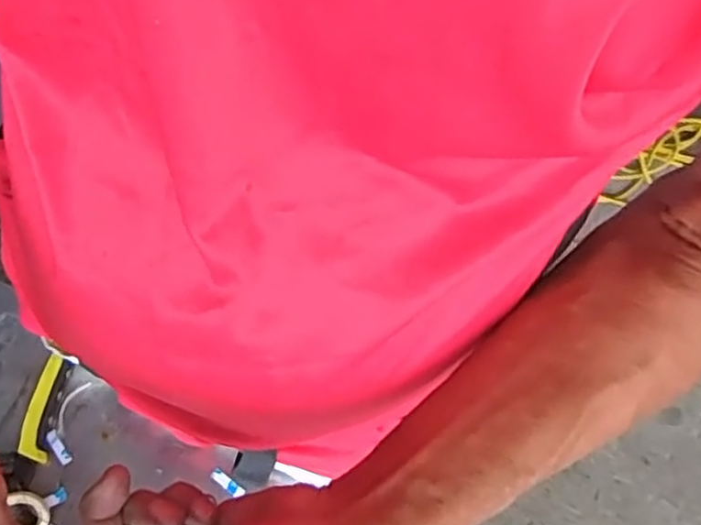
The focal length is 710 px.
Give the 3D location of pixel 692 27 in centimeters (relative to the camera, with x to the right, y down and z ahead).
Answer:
(8.3, -5.9, 20.0)

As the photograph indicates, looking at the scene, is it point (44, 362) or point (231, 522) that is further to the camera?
point (44, 362)

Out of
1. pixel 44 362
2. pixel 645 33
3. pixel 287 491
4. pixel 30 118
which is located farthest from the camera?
pixel 44 362

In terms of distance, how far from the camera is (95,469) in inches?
18.27

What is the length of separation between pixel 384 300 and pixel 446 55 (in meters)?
0.116

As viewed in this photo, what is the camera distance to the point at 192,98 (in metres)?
0.228

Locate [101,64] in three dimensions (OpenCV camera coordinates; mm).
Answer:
(-94, -75, 257)

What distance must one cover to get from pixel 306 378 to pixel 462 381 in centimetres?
7.7

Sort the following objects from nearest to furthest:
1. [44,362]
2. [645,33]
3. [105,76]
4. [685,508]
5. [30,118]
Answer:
[645,33], [105,76], [30,118], [44,362], [685,508]

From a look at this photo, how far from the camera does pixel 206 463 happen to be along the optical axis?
48.7cm

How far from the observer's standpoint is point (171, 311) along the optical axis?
0.289m

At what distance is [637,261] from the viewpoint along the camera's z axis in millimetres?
347

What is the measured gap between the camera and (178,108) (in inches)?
9.07

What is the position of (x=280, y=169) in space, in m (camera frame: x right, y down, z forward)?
(-0.028, -0.035, 0.268)

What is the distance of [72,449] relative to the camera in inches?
18.39

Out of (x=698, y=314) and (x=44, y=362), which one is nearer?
(x=698, y=314)

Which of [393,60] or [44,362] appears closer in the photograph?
[393,60]

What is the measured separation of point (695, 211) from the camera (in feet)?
1.111

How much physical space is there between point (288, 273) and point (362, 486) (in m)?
0.099

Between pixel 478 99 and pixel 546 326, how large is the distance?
0.159 meters

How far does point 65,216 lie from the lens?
28.9cm

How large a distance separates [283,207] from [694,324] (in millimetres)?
183

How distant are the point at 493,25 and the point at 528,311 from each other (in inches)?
7.44
